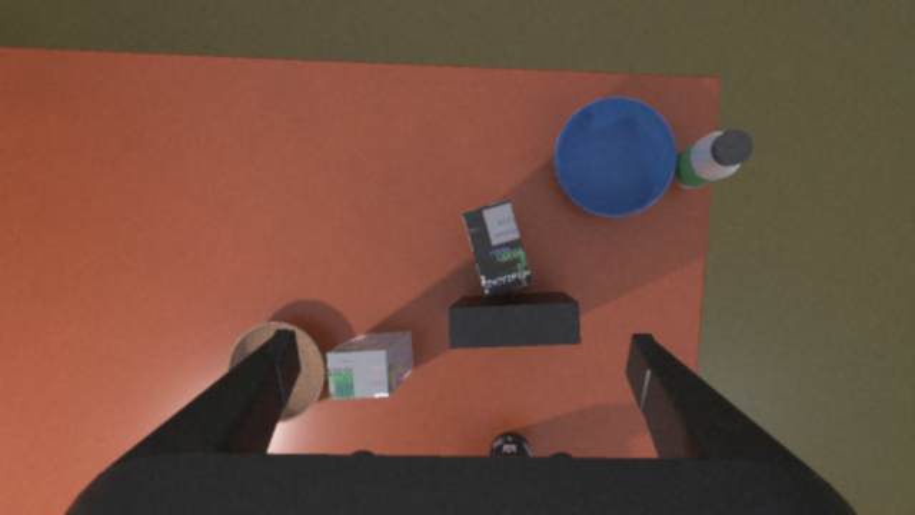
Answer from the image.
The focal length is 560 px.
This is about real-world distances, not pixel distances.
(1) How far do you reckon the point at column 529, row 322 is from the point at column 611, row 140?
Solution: About 24.2 centimeters.
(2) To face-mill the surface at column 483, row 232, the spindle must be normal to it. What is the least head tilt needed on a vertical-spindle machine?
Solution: About 0°.
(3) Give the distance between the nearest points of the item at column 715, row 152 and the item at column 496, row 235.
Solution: About 17.3 centimeters.
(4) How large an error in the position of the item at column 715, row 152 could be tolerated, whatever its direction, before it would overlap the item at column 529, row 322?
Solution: About 16.5 centimeters.
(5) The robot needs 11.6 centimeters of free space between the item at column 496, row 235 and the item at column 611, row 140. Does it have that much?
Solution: No.
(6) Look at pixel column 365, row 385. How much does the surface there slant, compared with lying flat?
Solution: About 0°.
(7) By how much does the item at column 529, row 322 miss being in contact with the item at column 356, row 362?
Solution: About 6.1 centimeters.
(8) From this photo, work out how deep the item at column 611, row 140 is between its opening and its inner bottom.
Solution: About 3.2 centimeters.
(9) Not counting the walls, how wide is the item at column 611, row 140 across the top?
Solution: About 11.7 centimeters.
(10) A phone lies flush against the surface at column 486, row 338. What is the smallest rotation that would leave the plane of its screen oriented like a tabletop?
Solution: About 0°.
